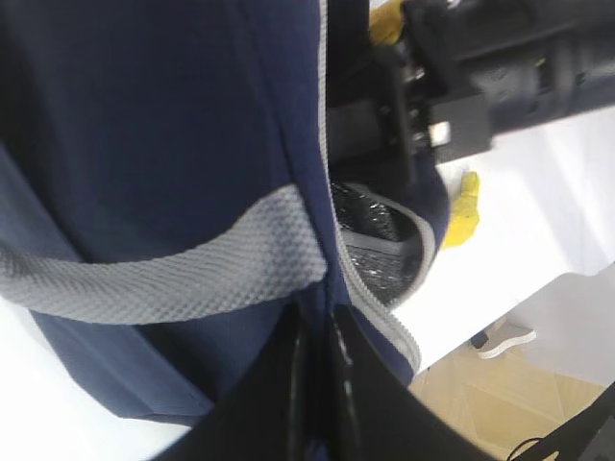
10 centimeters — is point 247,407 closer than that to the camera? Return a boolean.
True
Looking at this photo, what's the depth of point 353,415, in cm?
7.2 centimeters.
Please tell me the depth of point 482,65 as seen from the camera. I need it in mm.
190 millimeters.
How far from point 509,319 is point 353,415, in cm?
151.8 centimeters.
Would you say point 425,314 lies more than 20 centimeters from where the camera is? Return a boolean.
True
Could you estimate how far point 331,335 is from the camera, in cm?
9.9 centimeters.
